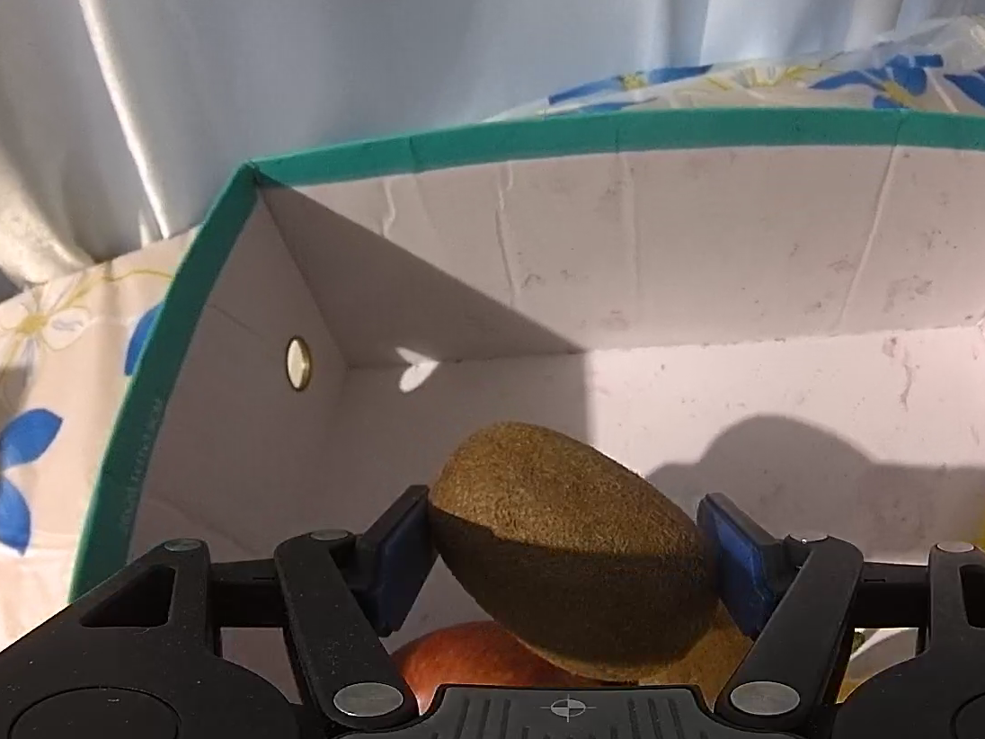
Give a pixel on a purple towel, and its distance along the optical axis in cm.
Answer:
I can't tell, because I don't see any purple towel.
Give a pixel on the box, and its distance along the optical axis in cm.
Answer:
(654, 131), 18.6 cm
Judging by the image, how wide do you think the brown kiwi @ (573, 540) is?
Answer:
3.9 cm
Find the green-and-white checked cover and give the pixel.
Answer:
I can't spot any green-and-white checked cover.
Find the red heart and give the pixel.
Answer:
I can't find the red heart in this picture.
